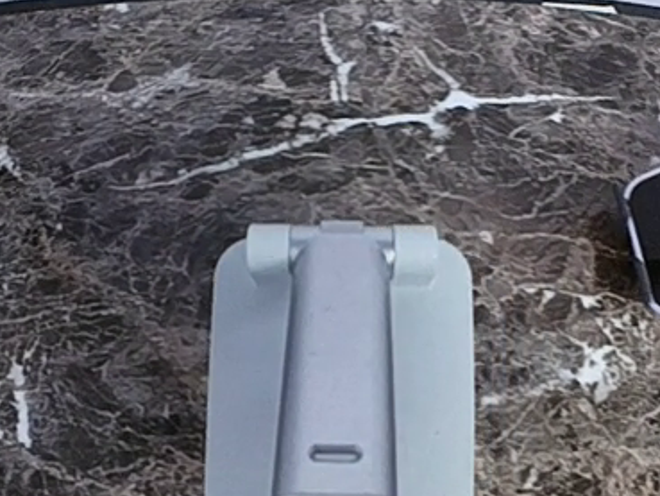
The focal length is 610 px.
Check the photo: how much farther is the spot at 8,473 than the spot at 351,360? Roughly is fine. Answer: 12 cm behind.
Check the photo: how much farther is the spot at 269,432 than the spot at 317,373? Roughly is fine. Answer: 3 cm behind.
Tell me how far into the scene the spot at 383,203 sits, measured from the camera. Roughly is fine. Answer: It's 30 cm away.
